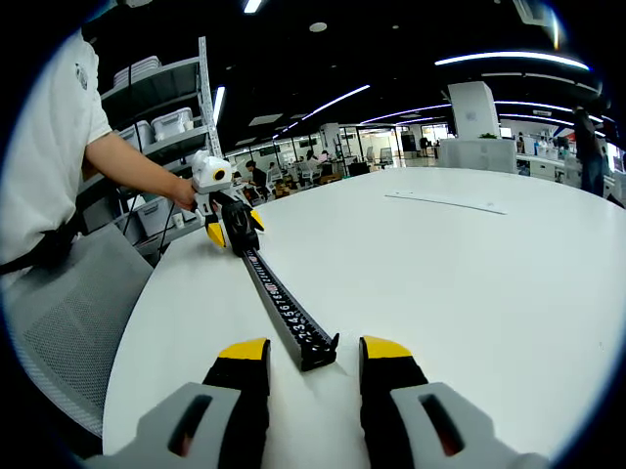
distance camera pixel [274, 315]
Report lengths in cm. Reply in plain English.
17.4 cm or so.

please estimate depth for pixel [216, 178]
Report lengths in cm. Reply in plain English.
About 35.6 cm.

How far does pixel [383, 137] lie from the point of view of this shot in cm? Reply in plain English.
Pixel [383, 137] sits about 498.6 cm away.

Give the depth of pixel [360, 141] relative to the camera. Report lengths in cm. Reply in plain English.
Close to 504.3 cm.

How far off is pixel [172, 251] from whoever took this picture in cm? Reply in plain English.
Approximately 47.5 cm.

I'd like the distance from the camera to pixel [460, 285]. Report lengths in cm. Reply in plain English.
Estimated at 14.7 cm.

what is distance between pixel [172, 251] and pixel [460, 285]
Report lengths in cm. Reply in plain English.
They're about 61.9 cm apart.

